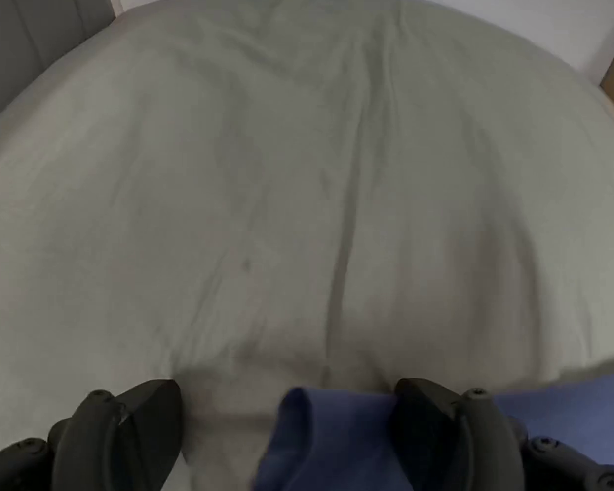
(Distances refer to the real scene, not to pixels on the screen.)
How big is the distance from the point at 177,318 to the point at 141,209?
59mm

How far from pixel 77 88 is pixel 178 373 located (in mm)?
319

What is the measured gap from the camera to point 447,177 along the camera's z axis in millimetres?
135

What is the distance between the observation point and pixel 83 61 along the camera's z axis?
256 mm

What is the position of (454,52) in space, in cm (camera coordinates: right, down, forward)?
(17.7, -23.0, 25.4)

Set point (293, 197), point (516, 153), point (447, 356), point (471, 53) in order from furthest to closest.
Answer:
1. point (471, 53)
2. point (516, 153)
3. point (293, 197)
4. point (447, 356)

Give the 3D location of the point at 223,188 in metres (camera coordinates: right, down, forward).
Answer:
(-0.038, -0.027, 0.123)

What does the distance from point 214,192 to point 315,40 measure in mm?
210

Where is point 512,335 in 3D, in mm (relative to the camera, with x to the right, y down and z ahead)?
(86, 35, 93)

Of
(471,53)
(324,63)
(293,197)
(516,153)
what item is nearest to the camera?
(293,197)

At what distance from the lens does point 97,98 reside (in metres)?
0.180

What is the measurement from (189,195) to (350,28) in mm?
283

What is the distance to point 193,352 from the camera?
8.6 cm

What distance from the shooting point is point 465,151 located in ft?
0.488

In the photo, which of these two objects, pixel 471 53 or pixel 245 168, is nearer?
pixel 245 168

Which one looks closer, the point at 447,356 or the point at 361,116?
the point at 447,356

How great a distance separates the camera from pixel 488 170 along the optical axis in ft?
0.467

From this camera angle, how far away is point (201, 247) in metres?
0.107

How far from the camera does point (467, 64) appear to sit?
23.6cm

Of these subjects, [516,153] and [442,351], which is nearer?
[442,351]

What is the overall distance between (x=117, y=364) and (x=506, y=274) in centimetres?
16.5

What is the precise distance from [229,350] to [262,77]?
0.604 ft

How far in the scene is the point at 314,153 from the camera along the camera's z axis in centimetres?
13.8
